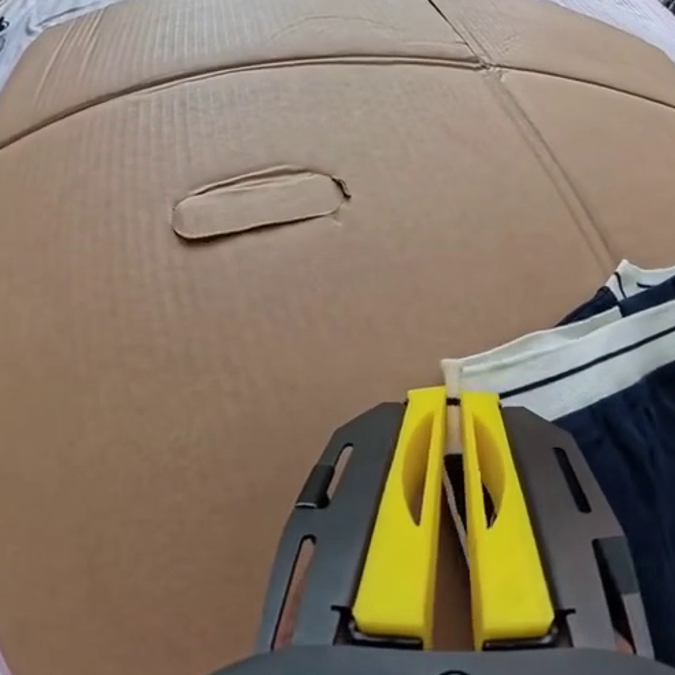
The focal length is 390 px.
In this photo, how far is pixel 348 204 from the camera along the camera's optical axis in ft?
0.904

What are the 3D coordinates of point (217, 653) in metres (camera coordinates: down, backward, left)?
(0.165, -0.164, 0.078)

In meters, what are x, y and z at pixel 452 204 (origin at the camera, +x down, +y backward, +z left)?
(-0.106, -0.286, -0.085)

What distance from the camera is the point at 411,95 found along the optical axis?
0.335 m

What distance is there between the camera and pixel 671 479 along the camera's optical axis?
0.644 ft

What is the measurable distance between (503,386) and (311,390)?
0.116 meters

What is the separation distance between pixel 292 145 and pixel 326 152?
28mm

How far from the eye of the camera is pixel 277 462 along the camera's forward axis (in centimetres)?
20.7

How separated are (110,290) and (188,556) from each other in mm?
167

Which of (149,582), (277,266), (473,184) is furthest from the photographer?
(473,184)

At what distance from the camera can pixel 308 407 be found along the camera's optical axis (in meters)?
0.220

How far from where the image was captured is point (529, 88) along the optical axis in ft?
1.229

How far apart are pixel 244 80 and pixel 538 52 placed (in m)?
0.406

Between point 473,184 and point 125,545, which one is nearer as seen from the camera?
point 125,545

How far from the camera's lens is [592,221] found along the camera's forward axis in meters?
0.301

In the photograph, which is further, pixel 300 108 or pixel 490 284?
pixel 300 108

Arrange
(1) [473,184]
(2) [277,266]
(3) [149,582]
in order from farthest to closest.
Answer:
(1) [473,184] > (2) [277,266] > (3) [149,582]

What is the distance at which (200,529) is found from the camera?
0.190 m

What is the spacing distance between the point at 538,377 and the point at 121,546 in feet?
0.891

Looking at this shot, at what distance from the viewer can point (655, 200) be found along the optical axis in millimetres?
334

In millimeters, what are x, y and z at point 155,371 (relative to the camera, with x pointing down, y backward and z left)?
(17, -221, 109)

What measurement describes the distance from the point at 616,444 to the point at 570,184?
0.257m

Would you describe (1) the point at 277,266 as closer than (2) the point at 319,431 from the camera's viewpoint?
No
